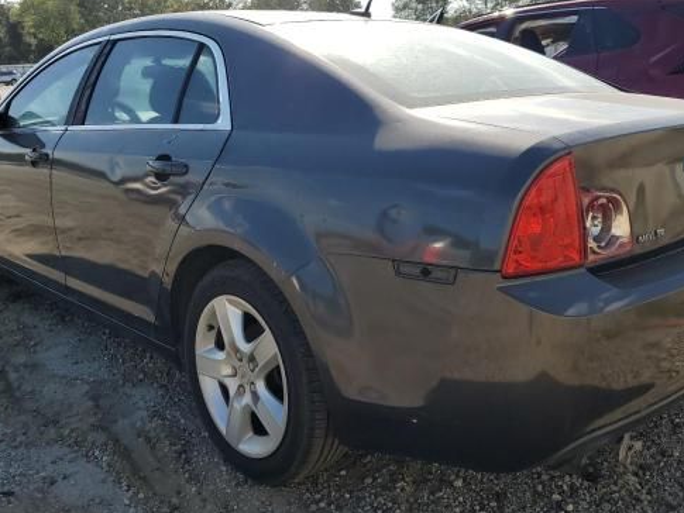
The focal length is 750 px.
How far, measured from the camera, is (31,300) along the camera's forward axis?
4.60 meters

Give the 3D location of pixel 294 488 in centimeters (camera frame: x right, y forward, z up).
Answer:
(-16, 258, -79)

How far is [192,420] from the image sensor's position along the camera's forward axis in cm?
307

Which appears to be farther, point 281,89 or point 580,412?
point 281,89

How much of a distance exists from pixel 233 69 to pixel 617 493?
192cm

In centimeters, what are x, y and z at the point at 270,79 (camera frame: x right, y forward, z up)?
(-24, 252, 59)

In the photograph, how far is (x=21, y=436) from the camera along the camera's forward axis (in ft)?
9.89

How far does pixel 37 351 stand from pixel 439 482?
7.45ft

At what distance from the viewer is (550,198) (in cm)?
185

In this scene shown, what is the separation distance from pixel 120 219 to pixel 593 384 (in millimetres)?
1944

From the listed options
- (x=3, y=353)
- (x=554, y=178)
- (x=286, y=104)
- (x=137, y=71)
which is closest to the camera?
(x=554, y=178)

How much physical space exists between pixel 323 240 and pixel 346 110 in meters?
0.41

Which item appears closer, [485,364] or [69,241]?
[485,364]

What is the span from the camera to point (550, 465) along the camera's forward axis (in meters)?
1.98

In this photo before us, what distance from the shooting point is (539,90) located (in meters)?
2.69

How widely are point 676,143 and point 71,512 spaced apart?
2219mm

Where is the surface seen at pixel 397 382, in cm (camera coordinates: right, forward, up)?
(15, 205, -34)

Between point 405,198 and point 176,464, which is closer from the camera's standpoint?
point 405,198

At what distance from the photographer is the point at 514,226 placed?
5.97 feet

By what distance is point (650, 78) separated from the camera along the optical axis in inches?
230

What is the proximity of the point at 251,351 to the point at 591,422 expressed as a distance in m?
1.10

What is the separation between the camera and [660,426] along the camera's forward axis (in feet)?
9.10

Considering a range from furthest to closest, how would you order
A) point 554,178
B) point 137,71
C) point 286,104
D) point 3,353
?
1. point 3,353
2. point 137,71
3. point 286,104
4. point 554,178
